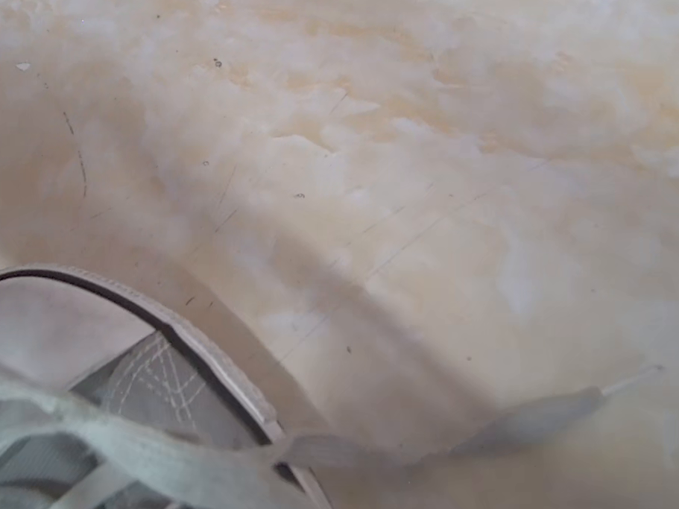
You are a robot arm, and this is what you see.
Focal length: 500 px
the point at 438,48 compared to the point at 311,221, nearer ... the point at 311,221
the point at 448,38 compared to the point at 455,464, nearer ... the point at 455,464
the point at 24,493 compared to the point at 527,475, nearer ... the point at 24,493
